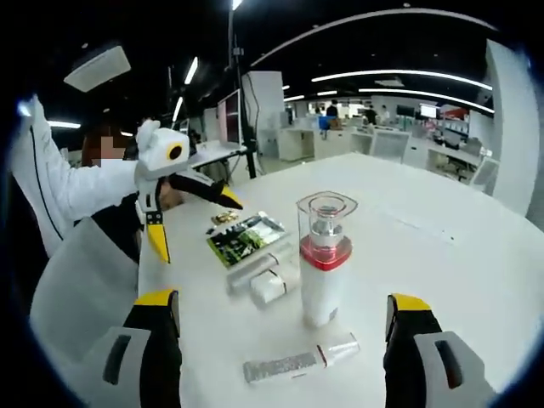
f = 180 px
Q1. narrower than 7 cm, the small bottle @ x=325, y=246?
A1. yes

